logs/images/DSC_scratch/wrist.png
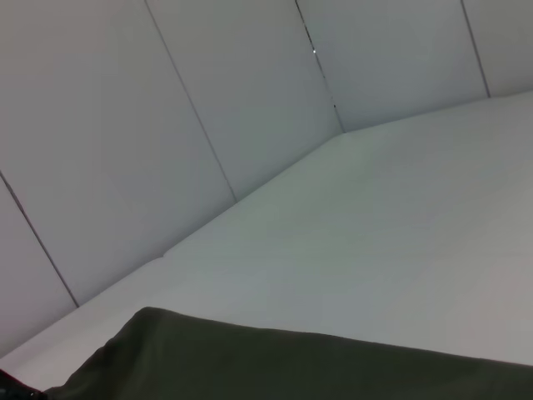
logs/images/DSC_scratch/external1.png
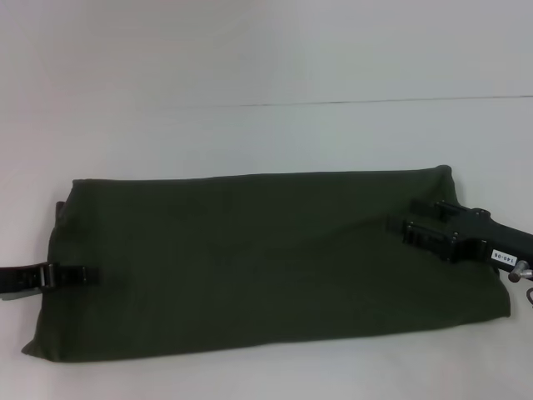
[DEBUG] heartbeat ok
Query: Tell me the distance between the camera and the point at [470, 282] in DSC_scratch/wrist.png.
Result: about 17.2 inches
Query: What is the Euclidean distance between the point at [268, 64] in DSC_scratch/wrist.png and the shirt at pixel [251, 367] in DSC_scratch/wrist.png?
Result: about 34.0 inches
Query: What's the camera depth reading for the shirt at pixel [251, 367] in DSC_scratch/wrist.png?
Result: about 17.8 inches
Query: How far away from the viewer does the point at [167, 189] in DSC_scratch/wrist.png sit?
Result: about 39.0 inches
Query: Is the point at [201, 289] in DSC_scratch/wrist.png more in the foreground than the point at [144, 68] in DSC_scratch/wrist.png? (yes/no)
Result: yes
